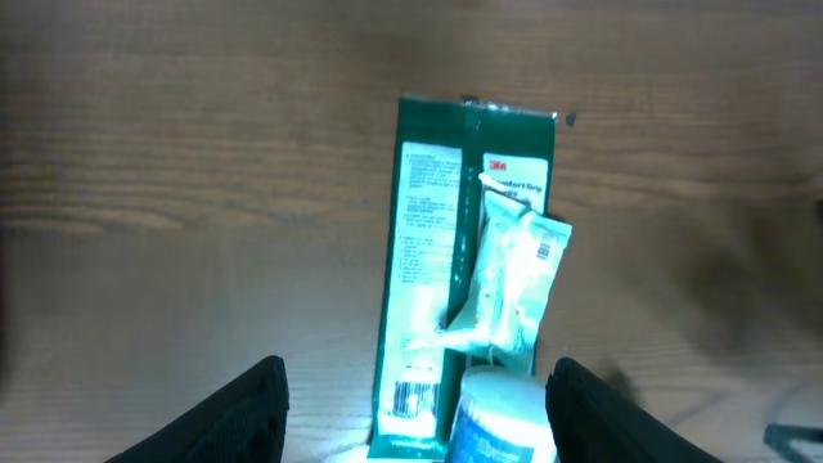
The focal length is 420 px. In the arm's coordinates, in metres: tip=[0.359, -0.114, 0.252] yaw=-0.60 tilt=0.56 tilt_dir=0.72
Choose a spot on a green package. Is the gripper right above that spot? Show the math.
Green package: at (470, 139)
Where the gripper would land: (364, 297)
Gap right in the picture ≈ 0.087 m
Gap up in the picture ≈ 0.136 m
Picture right, in the arm's axes = (cos(yaw), sin(yaw)) = (cos(-0.60), sin(-0.60)) = (0.825, -0.565)
Picture up, in the arm's axes = (-sin(yaw), cos(yaw)) = (0.565, 0.825)
Move = gap right * picture right + gap up * picture up = 0.087 * (0.825, -0.565) + 0.136 * (0.565, 0.825) = (0.149, 0.063) m
Target = tip + move = (0.359, -0.114) + (0.149, 0.063) = (0.508, -0.051) m
Distance to move = sqrt(0.149^2 + 0.063^2) = 0.162 m
Lined up (within 0.02 m)? 0.162 >= 0.02, so no
